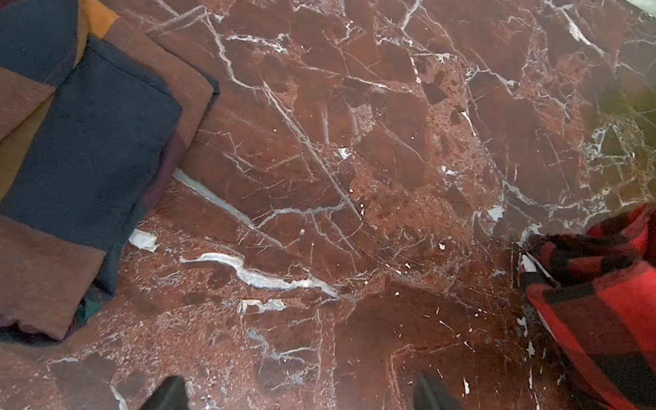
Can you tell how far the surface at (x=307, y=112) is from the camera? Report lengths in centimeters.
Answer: Around 33.1 centimeters.
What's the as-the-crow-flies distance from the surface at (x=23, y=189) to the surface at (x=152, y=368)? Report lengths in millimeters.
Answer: Around 135 millimeters.
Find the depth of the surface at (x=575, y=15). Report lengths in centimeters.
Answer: Around 51.6 centimeters.
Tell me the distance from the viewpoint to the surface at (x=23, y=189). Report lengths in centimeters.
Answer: Around 21.3 centimeters.
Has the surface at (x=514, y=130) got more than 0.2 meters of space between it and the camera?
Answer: Yes.
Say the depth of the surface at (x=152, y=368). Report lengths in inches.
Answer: Around 9.8 inches.
